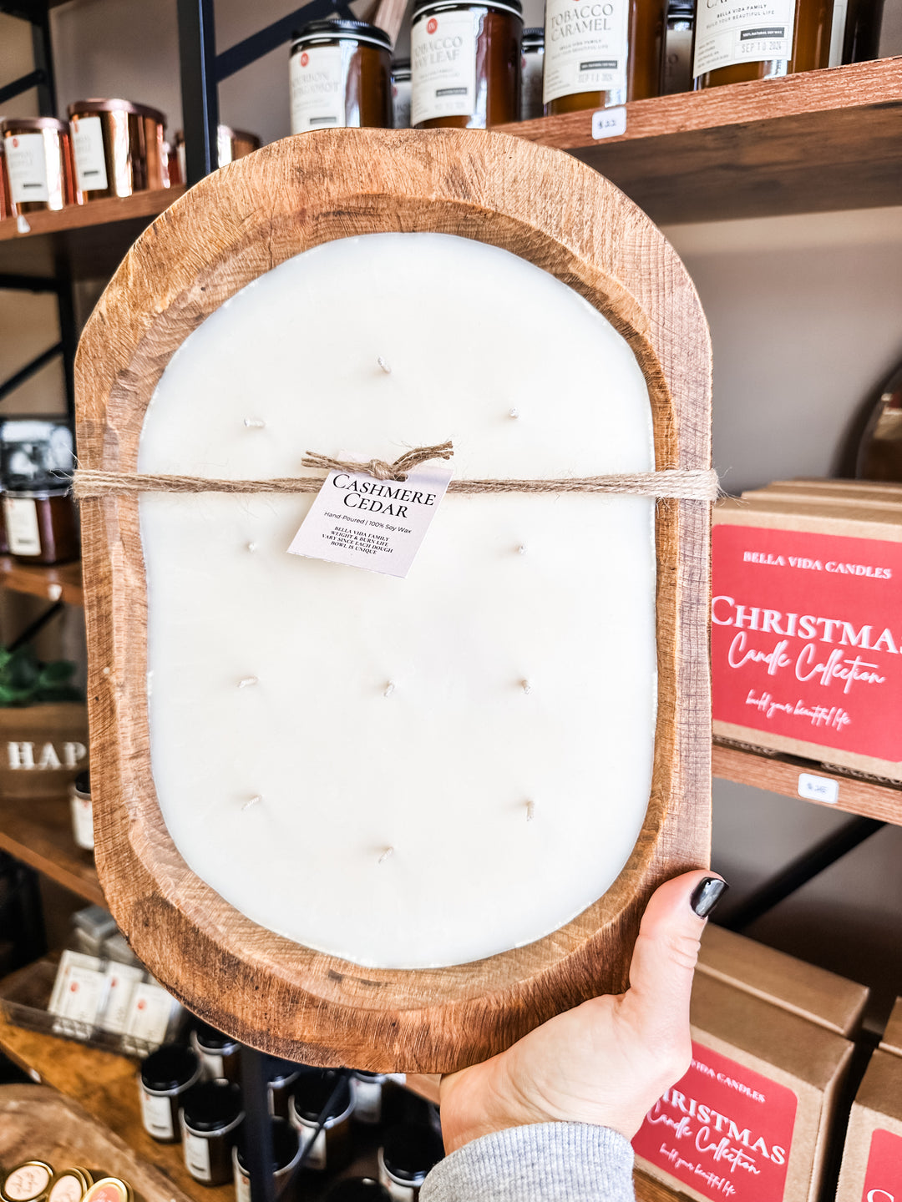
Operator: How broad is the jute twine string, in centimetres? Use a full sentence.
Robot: To grasp the jute twine string, the gripper must open about 0.9 cm.
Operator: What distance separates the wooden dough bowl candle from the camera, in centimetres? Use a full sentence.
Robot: The z-distance from the camera to the wooden dough bowl candle is 36.2 cm.
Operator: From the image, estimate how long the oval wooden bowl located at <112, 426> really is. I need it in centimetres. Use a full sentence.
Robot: Based on the photo, the length of the oval wooden bowl located at <112, 426> is estimated at 34.4 cm.
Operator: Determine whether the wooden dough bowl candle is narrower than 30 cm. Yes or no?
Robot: yes
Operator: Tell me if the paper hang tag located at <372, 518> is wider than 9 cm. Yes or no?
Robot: no
